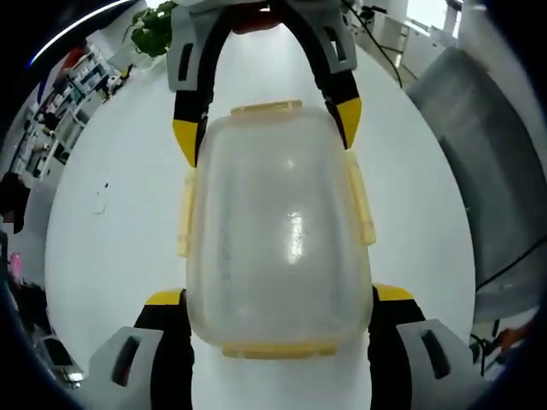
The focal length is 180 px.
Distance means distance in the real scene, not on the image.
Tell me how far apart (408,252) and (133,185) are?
373mm

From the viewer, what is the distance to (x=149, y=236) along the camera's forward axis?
181 millimetres

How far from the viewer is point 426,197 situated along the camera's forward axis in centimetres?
17.0

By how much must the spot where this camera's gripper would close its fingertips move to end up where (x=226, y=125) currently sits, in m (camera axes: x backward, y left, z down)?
(-0.015, 0.042, -0.119)

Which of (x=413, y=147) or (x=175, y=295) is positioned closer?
(x=175, y=295)

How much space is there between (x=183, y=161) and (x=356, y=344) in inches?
11.66

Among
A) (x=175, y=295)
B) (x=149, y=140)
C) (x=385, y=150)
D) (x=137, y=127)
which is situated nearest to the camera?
(x=175, y=295)

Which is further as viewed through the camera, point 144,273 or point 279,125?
point 144,273

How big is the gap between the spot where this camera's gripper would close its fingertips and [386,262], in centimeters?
11.4

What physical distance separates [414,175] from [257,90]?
0.885 ft

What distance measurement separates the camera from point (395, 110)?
227 millimetres

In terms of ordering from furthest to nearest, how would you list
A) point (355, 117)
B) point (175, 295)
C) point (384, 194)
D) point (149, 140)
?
point (149, 140) → point (384, 194) → point (355, 117) → point (175, 295)

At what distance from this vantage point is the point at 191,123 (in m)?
0.110

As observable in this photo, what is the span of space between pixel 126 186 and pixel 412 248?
0.398 meters

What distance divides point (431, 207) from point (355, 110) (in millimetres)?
159

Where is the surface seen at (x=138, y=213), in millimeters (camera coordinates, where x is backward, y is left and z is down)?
(-194, 190, 11)

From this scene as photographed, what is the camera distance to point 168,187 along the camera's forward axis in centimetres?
20.2

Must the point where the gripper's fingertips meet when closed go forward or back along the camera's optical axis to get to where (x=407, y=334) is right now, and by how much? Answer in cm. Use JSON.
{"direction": "back", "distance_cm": 7.9}

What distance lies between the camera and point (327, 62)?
0.296 feet

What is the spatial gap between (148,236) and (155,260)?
0.113 ft

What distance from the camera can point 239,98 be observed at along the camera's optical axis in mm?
253

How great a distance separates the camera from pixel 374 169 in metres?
0.188

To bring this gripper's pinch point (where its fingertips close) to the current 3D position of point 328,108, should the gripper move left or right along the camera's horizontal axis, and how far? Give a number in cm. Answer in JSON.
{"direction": "right", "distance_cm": 4.2}

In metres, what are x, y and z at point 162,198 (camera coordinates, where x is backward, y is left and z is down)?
(-0.197, 0.147, -0.009)

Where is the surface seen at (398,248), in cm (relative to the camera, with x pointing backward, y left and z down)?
(-15.4, -12.5, 4.4)

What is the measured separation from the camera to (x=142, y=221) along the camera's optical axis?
18.9cm
